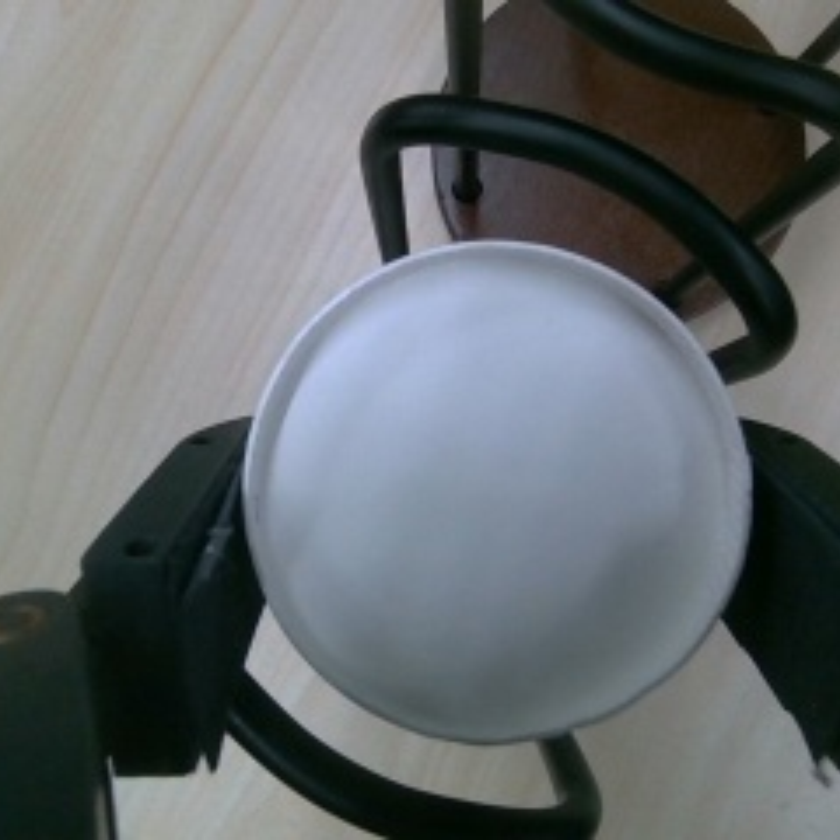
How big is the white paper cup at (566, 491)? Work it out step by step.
Actual size ≈ 5.4 cm
Endpoints: (246, 491), (747, 491)
Apparent size = 747 − 246 = 501 px
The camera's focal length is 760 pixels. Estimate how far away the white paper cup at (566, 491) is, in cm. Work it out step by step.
Depth = focal length × actual size / apparent size = 760 × 5.4 / 501 = 8.2 cm
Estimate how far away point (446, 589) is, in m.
0.081
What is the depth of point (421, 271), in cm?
8.3
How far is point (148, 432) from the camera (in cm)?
22.6
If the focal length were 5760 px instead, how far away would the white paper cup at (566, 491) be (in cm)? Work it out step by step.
Depth = focal length × actual size / apparent size = 5760 × 5.4 / 501 = 62.1 cm
